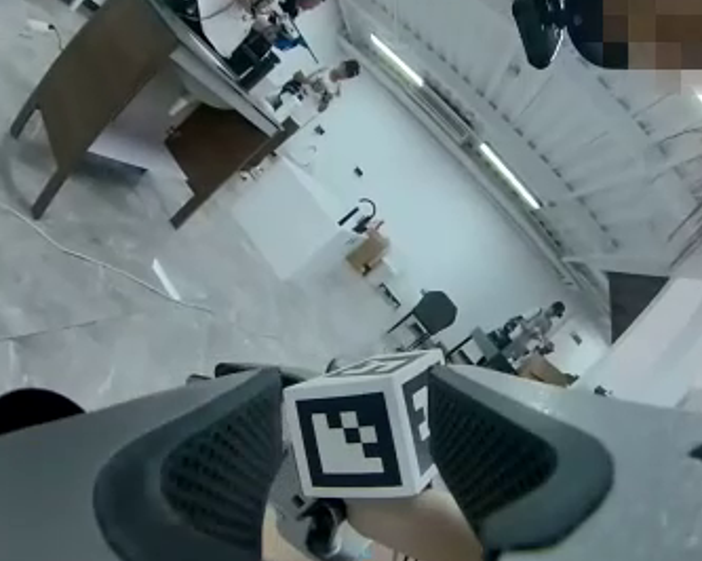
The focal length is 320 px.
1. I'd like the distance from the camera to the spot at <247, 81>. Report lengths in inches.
38.7
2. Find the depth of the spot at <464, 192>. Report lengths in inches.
181.2
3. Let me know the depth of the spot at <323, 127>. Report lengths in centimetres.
481.2
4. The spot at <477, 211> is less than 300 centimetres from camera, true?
no
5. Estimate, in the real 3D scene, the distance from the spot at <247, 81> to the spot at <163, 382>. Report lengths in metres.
1.069
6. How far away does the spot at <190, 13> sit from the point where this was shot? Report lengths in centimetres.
96.1
